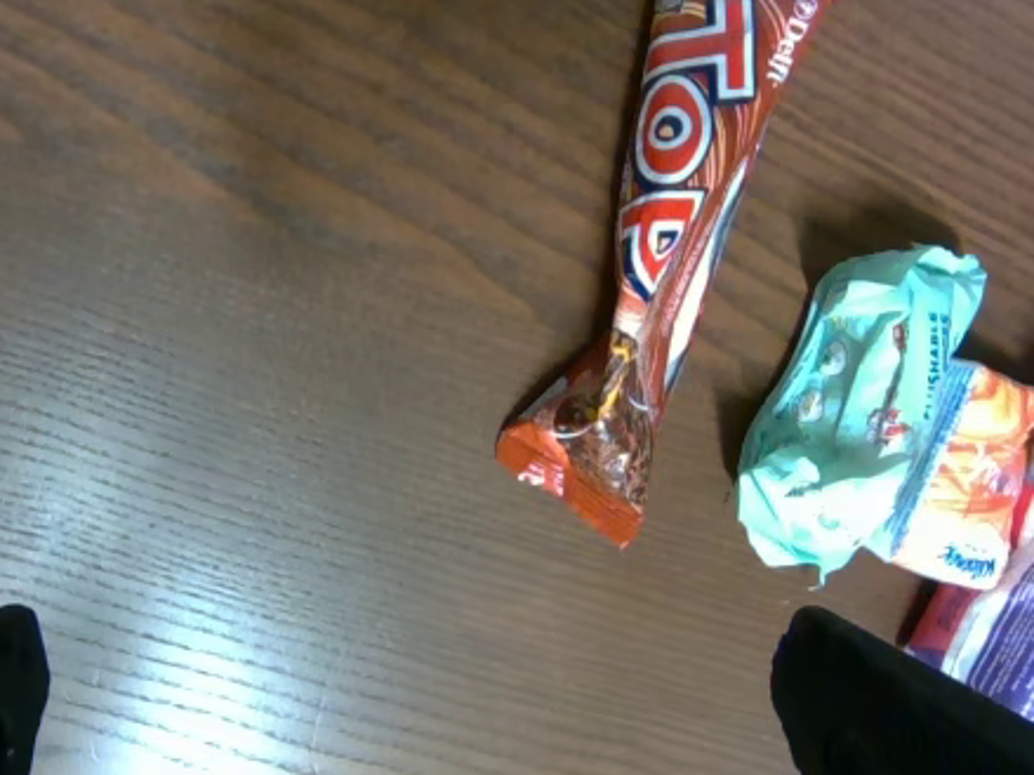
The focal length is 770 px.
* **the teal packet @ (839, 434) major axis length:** 11.2 centimeters
